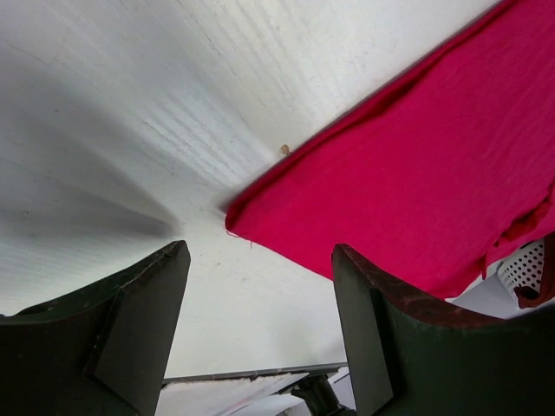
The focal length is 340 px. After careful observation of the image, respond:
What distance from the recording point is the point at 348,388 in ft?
3.100

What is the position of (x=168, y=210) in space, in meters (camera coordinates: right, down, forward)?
(-0.042, 0.000, 0.140)

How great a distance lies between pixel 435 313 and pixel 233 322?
218mm

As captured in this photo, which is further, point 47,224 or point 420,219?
point 420,219

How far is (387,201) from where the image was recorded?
22.3 cm

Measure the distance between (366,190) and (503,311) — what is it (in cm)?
84.1

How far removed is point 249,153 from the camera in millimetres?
136

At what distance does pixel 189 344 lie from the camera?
26.3 centimetres

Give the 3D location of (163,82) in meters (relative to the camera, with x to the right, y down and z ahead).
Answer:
(-0.031, -0.038, 0.099)

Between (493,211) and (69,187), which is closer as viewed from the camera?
(69,187)

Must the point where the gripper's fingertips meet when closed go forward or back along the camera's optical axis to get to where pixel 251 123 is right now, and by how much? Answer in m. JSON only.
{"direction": "back", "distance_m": 0.024}

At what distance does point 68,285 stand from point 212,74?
4.40 inches

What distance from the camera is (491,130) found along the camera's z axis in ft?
0.699

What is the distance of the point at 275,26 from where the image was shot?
101 millimetres

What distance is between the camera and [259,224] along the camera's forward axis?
0.170 m

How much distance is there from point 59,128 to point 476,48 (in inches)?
6.40

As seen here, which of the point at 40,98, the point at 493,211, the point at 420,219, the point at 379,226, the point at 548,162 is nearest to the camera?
the point at 40,98

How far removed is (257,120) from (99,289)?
0.076 metres

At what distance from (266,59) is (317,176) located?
6.8cm

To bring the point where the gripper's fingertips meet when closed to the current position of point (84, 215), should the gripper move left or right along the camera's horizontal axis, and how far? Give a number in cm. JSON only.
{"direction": "left", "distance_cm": 6.2}

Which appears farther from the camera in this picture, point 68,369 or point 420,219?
point 420,219

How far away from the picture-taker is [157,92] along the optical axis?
10.0 centimetres

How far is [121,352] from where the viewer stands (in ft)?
0.284

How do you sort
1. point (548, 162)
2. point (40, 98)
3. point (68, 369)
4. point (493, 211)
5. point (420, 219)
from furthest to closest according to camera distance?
1. point (493, 211)
2. point (548, 162)
3. point (420, 219)
4. point (40, 98)
5. point (68, 369)

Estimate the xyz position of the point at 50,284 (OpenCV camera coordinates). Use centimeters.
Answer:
(-9.3, 3.1, 14.2)

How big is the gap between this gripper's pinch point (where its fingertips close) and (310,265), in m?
0.100

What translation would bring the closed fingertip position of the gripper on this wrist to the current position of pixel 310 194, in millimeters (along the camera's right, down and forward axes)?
(25, -25, 25)
